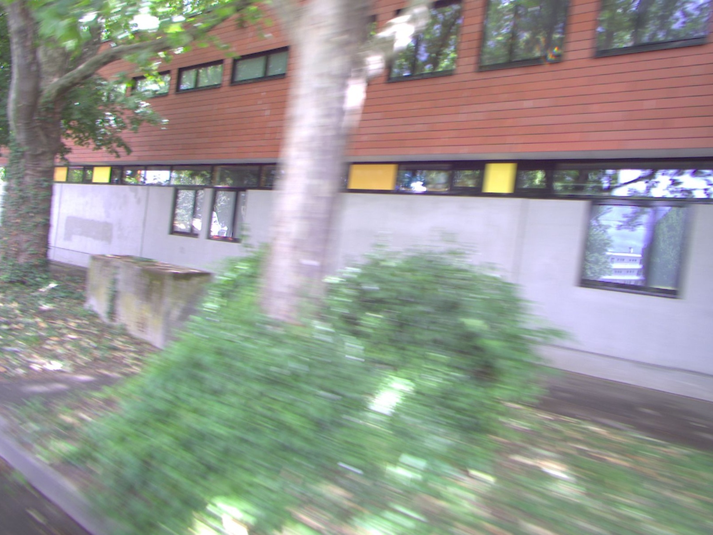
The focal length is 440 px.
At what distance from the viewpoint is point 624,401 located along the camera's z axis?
6.17m

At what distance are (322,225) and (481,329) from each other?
1.40m

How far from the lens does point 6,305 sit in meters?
6.82

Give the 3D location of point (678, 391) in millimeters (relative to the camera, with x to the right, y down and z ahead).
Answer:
(5277, 1956, 6907)

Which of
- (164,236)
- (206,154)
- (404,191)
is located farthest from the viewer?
(164,236)

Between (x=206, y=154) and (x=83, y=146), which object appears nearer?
(x=206, y=154)

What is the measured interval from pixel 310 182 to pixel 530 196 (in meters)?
6.43

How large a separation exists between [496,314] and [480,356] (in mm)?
414

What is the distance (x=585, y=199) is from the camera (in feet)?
26.1

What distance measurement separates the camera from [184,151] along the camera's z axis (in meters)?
13.9

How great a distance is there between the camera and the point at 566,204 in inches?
318

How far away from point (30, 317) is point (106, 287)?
1079 millimetres

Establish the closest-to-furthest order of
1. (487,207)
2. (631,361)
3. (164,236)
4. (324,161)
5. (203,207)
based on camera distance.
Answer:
1. (324,161)
2. (631,361)
3. (487,207)
4. (203,207)
5. (164,236)

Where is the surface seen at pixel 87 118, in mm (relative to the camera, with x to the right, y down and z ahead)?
(-5614, -2994, 9591)

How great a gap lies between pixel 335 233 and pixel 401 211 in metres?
6.81

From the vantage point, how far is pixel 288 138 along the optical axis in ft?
11.2

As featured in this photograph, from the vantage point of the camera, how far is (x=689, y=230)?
23.0 ft

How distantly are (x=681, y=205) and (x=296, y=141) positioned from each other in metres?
7.04

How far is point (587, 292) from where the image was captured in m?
7.78

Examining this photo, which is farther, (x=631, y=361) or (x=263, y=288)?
(x=631, y=361)

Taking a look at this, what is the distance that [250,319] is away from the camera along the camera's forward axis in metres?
3.73

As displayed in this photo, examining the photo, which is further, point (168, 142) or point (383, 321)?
point (168, 142)

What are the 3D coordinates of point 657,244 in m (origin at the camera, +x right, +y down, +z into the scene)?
(5.14, -0.38, 7.27)
